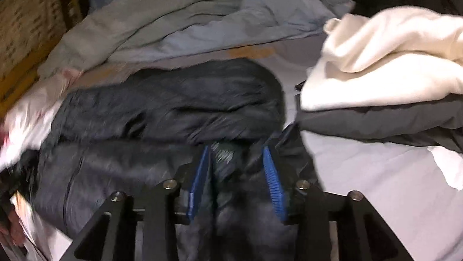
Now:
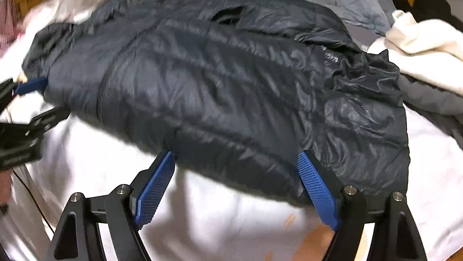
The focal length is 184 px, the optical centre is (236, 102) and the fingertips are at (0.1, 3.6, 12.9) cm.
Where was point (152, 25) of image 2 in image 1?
[78, 164]
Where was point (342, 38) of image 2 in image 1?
[236, 127]
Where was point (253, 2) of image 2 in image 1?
[158, 95]
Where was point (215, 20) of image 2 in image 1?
[126, 134]
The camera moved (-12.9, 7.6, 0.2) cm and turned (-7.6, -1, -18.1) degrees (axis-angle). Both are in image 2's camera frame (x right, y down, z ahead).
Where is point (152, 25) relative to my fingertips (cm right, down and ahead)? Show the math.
Same point in image 1: (78, 164)
Lens distortion: too large to triangulate
Depth by eye: about 16.5 cm
Right of the camera: about -8.8 cm
Down from the camera: about -8.1 cm
From the fingertips = (right, down, depth) - fingertips = (-8.8, -8.1, 16.5) - (0.1, 3.6, 12.9) = (-8.9, -11.7, 3.6) cm
Would the fingertips close on that exact spot? no
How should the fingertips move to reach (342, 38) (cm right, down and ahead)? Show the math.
Same point in image 1: (236, 127)
Lens distortion: too large to triangulate
Depth by eye: about 17.9 cm
Right of the camera: about 12.5 cm
Down from the camera: about -7.4 cm
From the fingertips = (right, down, depth) - fingertips = (12.5, -7.4, 17.9) - (0.1, 3.6, 12.9) = (12.4, -11.0, 5.0) cm
Would the fingertips close on that exact spot? no
